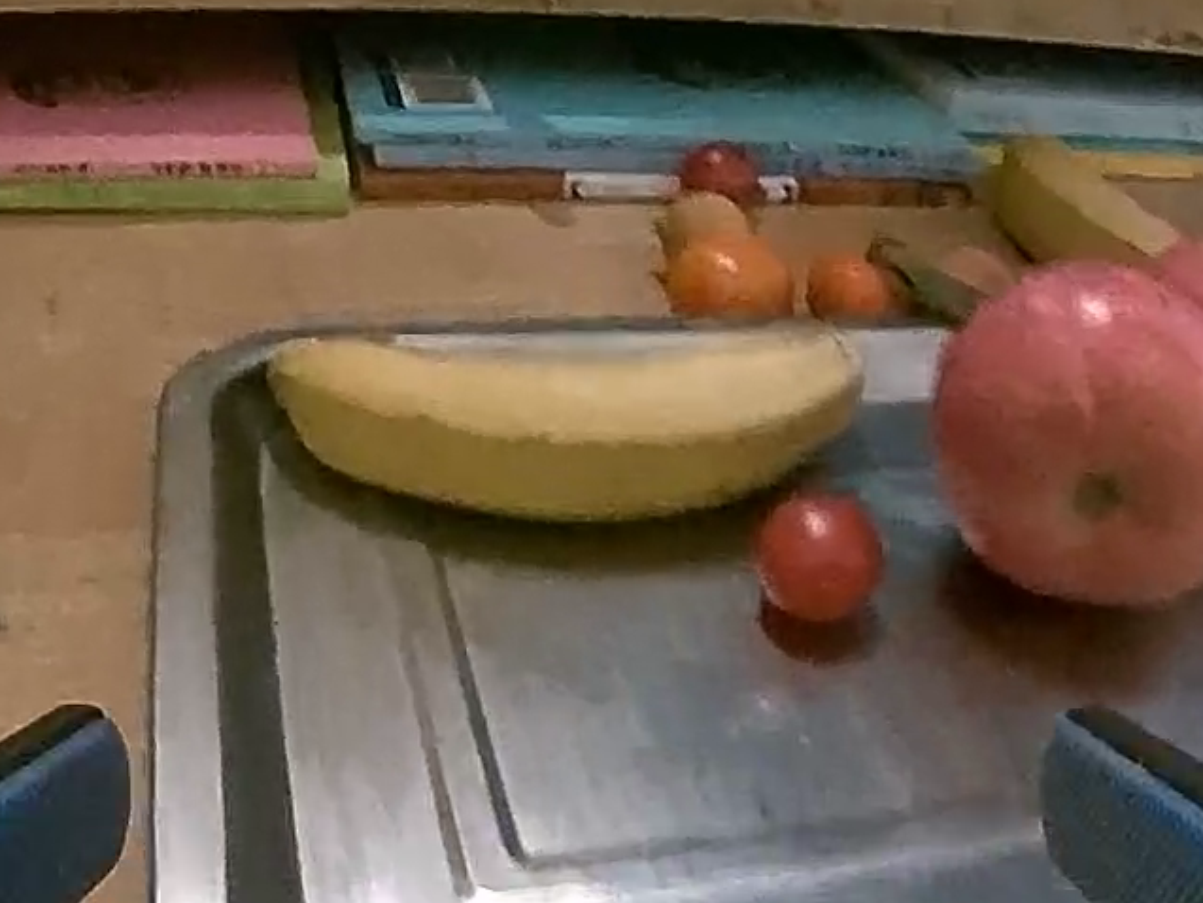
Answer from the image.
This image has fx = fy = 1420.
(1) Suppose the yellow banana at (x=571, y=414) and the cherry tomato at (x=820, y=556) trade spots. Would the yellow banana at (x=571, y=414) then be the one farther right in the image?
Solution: yes
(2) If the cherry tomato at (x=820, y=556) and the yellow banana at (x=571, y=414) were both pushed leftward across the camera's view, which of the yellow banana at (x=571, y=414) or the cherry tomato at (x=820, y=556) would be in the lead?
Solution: the yellow banana
